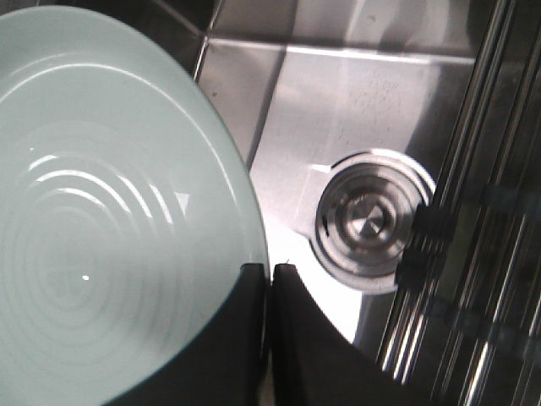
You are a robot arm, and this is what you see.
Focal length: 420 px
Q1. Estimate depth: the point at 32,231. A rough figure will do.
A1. I'd estimate 7 inches.

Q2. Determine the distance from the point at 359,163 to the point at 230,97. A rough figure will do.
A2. Around 8 inches.

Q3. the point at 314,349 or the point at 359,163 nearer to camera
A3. The point at 314,349 is closer.

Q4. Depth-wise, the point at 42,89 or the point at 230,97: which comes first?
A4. Looks like the point at 42,89.

